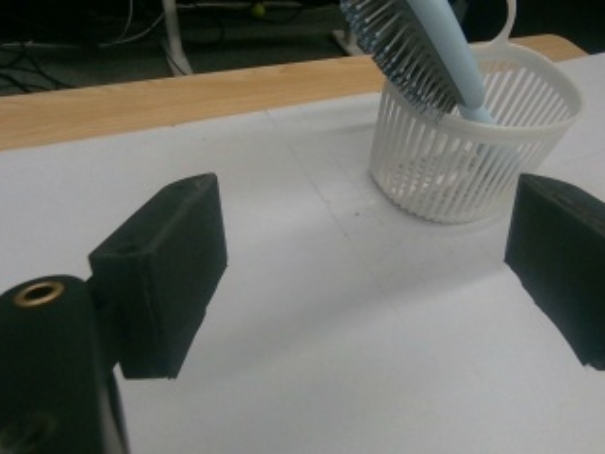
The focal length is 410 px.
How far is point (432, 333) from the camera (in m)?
0.251
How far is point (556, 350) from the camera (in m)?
0.258
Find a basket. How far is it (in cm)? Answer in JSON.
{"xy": [450, 161], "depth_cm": 25.8}
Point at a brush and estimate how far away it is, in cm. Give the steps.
Pixel: (409, 33)
Edges: (386, 76), (464, 39)
Apparent span = √((464 - 386)² + (76 - 39)²) = 86 px
Real span ≈ 4.2 cm
Distance from the camera = focal length × real span / apparent span = 410 × 4.2 / 86 = 20.0 cm
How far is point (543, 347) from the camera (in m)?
0.258
